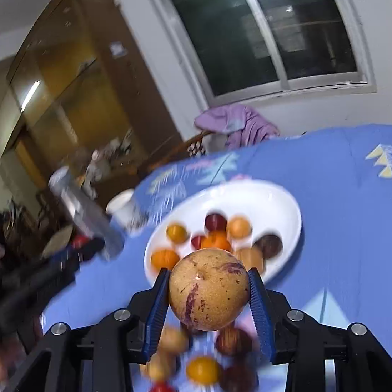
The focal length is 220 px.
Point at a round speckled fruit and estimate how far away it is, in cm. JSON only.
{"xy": [208, 289], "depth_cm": 10.1}
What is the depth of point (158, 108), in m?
1.33
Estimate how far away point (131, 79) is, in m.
1.09
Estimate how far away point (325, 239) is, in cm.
28.4
